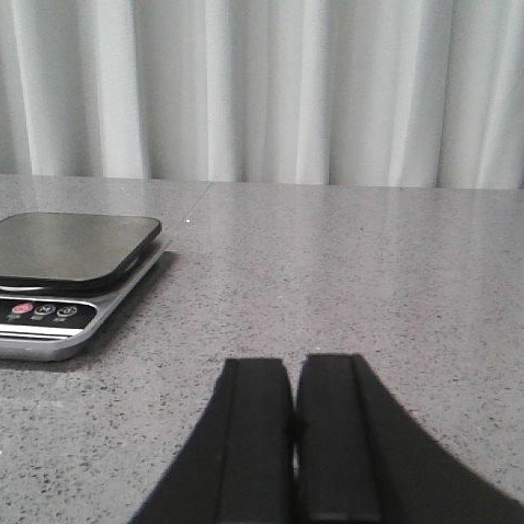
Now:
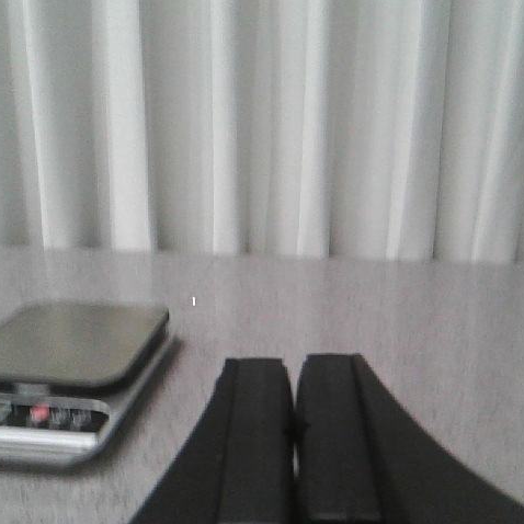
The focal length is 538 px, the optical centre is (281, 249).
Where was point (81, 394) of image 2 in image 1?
[67, 293]
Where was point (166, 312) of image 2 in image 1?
[158, 224]
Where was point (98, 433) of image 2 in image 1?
[85, 328]
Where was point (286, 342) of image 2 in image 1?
[284, 257]
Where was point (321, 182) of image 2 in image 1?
[321, 104]
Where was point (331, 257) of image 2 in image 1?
[331, 184]
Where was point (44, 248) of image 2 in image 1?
[33, 176]
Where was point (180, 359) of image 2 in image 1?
[173, 269]
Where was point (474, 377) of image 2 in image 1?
[479, 285]
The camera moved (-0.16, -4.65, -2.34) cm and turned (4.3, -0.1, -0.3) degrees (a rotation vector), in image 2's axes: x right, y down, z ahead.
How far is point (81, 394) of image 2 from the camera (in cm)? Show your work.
Match in image 1: (67, 293)
Lens distortion: small
Without the rotation = (67, 293) rotated by (-4.3, 0.1, 0.3) degrees = (66, 333)
Shift in y = 333 − 394 = -61 px
Pixels from centre = 333 − 249 = 84 px
Depth = (focal length × move down − pixels from centre × move ahead) / shift = (538 × (-4.65) − 84 × (-2.34)) / (-61) = (-2501.7 − (-196.56)) / (-61) = -2305.14 / (-61) = 37.8 cm
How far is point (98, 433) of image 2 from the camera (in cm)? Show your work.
Match in image 1: (85, 328)
Lens distortion: small
Without the rotation = (85, 328) rotated by (-4.3, 0.1, 0.3) degrees = (83, 369)
Shift in y = 369 − 433 = -64 px
Pixels from centre = 369 − 249 = 120 px
Depth = (focal length × move down − pixels from centre × move ahead) / shift = (538 × (-4.65) − 120 × (-2.34)) / (-64) = (-2501.7 − (-280.8)) / (-64) = -2220.9 / (-64) = 34.7 cm
